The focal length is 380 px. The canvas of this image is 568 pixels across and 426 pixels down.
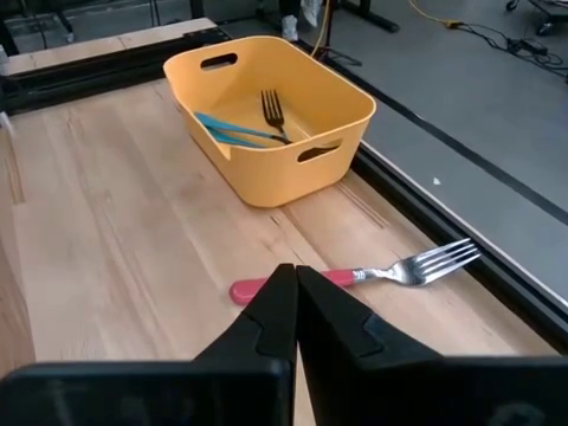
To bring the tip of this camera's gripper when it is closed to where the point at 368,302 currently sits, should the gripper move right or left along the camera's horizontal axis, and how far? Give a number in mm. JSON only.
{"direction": "right", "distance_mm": 60}

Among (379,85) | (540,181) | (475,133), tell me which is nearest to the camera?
(540,181)

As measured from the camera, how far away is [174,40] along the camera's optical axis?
588mm

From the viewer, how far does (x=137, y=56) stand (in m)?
0.550

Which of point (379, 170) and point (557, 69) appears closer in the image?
point (379, 170)

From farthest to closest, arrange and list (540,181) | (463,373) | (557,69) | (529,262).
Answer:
(557,69) > (540,181) > (529,262) > (463,373)

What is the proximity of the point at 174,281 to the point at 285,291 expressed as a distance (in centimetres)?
23.8

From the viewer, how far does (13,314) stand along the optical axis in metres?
0.275

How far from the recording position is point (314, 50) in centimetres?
253.5

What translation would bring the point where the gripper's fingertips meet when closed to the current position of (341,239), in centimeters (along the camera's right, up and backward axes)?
(4.5, -0.5, -23.1)

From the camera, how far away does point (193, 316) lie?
11.13 inches

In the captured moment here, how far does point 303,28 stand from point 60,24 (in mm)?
1846

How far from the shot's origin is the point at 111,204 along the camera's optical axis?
0.360 meters

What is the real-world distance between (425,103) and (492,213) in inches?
34.41

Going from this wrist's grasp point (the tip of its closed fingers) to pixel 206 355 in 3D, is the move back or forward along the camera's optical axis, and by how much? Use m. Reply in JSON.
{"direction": "back", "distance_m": 0.051}

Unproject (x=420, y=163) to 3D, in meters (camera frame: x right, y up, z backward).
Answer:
(0.641, 0.231, -1.848)

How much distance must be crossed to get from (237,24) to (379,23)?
109.7 centimetres

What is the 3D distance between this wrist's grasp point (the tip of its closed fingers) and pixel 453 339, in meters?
0.218

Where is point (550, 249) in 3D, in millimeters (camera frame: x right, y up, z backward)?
(1009, -137, -1504)

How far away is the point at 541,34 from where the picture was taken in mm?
2865

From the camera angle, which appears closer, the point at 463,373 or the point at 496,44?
the point at 463,373

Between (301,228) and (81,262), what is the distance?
19.0 centimetres

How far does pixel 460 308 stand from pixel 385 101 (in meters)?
2.101

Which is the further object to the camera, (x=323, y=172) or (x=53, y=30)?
(x=53, y=30)

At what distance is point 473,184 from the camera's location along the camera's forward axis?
1.756m

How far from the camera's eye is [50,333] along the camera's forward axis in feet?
0.876

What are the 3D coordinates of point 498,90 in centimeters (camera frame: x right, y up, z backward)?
(128.2, 73.4, -236.2)
